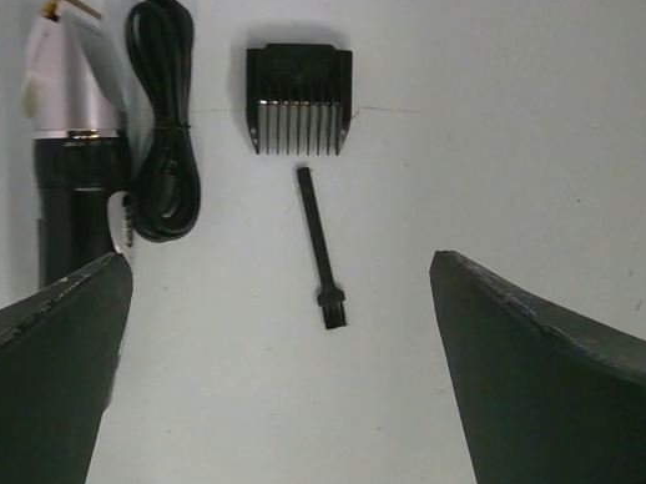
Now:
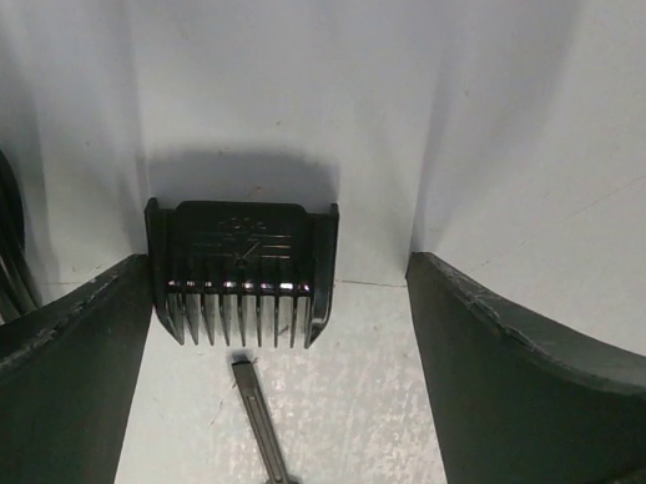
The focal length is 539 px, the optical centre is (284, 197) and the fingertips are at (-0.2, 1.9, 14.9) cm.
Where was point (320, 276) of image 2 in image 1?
[344, 95]
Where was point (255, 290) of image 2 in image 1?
[306, 102]
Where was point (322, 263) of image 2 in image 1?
[344, 85]
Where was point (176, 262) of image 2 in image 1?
[260, 84]
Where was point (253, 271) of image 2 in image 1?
[304, 90]
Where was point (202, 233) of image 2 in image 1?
[277, 63]
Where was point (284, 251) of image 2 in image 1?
[323, 74]
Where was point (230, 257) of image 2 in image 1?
[291, 78]
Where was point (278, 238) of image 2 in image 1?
[319, 66]
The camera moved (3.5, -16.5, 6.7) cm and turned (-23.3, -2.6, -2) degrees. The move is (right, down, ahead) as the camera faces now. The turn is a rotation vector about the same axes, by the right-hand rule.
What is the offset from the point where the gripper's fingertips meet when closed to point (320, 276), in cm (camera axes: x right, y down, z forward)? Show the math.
Match in image 1: (344, 95)
Lens distortion: small
Without the rotation = (344, 95) rotated by (23.3, 2.6, 2) degrees = (391, -165)
Parallax in y = -165 − 276 = -441 px
Pixels from centre = -165 − 197 = -362 px
Depth = (focal length × move down − pixels from centre × move ahead) / parallax = (539 × (-16.5) − (-362) × 6.7) / (-441) = (-8893.5 − (-2425.4)) / (-441) = -6468.1 / (-441) = 14.7 cm
Right of the camera = (x − centre x) × depth / focal length = (320 − 284) × 14.7 / 539 = 1.0 cm
Down from the camera = (y − centre y) × depth / focal length = (276 − 197) × 14.7 / 539 = 2.2 cm
From the fingertips = (right, down, depth) − fingertips = (1.0, 2.2, 14.7) − (-0.2, 1.9, 14.9) = (1.2, 0.3, -0.2) cm
Would the fingertips close on that exact spot? yes
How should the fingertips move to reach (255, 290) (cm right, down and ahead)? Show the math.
Match in image 1: (306, 102)
Lens distortion: small
Without the rotation = (306, 102) rotated by (23.3, 2.6, 2) degrees = (345, -156)
Parallax in y = -156 − 290 = -446 px
Pixels from centre = -156 − 197 = -353 px
Depth = (focal length × move down − pixels from centre × move ahead) / parallax = (539 × (-16.5) − (-353) × 6.7) / (-446) = (-8893.5 − (-2365.1)) / (-446) = -6528.4 / (-446) = 14.6 cm
Right of the camera = (x − centre x) × depth / focal length = (255 − 284) × 14.6 / 539 = -0.8 cm
Down from the camera = (y − centre y) × depth / focal length = (290 − 197) × 14.6 / 539 = 2.5 cm
From the fingertips = (right, down, depth) − fingertips = (-0.8, 2.5, 14.6) − (-0.2, 1.9, 14.9) = (-0.6, 0.6, -0.3) cm
Would the fingertips close on that exact spot? yes
